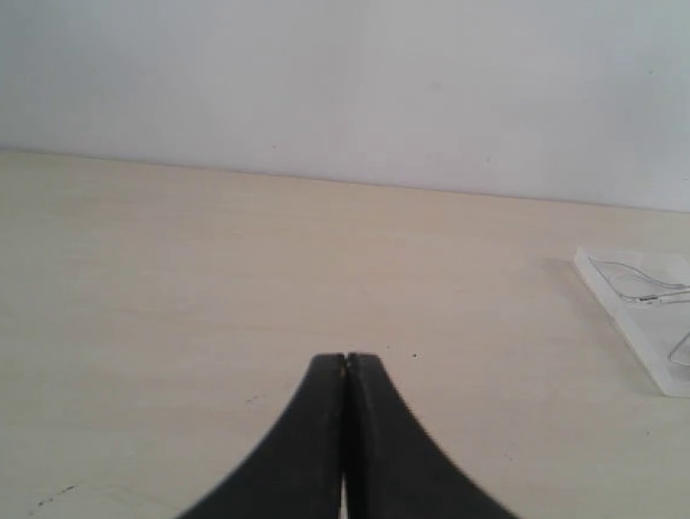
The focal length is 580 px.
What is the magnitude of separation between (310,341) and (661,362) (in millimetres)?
281

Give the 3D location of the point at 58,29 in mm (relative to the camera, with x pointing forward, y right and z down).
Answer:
(596, -291, -234)

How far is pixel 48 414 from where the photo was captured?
0.355 m

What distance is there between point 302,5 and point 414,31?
12.1 centimetres

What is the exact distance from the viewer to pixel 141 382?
38.6 centimetres

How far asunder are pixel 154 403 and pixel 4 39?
1.478 ft

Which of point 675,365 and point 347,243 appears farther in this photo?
point 347,243

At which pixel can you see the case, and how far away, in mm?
(629,320), 514 mm

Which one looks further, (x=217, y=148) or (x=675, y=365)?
(x=217, y=148)

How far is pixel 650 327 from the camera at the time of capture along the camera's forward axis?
514 mm

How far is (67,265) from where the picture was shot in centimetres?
48.7

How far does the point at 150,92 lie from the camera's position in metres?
0.637

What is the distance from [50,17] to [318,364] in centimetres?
61.9

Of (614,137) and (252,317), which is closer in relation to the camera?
(252,317)

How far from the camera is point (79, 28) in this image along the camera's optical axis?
596 millimetres

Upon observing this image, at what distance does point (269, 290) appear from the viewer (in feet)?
1.613

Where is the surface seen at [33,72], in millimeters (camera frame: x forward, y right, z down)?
(618, -328, -197)

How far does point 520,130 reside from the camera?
27.00 inches
